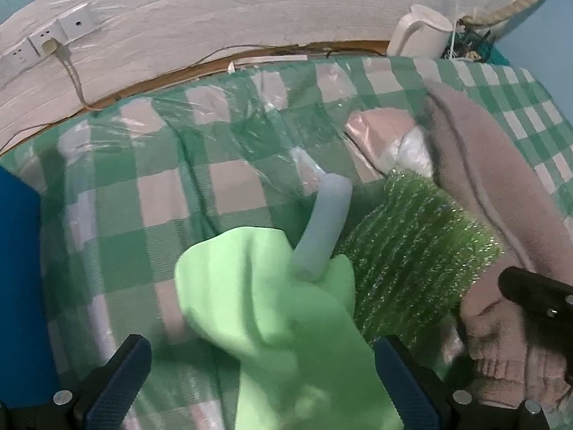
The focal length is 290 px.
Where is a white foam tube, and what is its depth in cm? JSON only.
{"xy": [322, 235], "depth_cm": 16.0}
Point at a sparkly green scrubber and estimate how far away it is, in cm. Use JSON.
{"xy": [413, 263], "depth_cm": 14.3}
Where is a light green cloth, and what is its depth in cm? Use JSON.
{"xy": [292, 352], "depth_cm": 14.0}
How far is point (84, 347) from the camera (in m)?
0.139
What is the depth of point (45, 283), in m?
0.157
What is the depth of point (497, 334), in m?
0.111
